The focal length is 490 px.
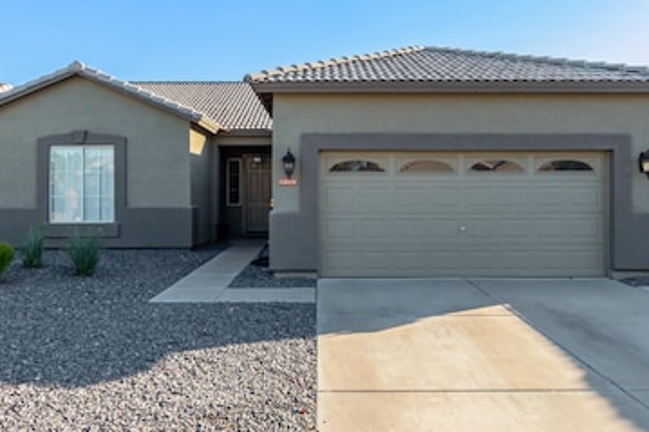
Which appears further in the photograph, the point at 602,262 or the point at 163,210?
the point at 163,210

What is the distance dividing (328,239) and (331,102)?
8.28 ft

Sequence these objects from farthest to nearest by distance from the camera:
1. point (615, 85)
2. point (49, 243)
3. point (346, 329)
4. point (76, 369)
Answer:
1. point (49, 243)
2. point (615, 85)
3. point (346, 329)
4. point (76, 369)

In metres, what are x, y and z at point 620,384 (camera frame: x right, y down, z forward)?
(2.66, 1.49, 4.53)

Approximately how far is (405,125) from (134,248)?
7.59 meters

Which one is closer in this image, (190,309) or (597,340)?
(597,340)

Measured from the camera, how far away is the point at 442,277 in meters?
9.00

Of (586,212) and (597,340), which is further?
(586,212)

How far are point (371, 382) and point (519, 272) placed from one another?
5450mm

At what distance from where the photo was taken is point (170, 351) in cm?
533

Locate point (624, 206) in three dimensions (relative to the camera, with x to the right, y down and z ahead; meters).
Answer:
(5.46, -0.20, 8.93)

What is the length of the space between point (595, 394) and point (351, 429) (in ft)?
7.18

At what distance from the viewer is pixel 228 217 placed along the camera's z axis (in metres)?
15.9

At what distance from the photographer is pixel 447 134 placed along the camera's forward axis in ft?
28.9

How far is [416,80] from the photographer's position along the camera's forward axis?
334 inches

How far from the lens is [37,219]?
12.3m

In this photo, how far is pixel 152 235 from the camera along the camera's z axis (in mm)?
12353

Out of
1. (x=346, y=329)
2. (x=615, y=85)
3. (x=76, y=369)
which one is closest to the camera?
(x=76, y=369)

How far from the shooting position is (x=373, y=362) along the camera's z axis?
5068mm

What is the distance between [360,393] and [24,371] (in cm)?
321

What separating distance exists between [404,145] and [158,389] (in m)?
5.97

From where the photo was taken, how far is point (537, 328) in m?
6.15

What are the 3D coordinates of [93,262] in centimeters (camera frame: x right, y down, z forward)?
(-428, 83, 910)
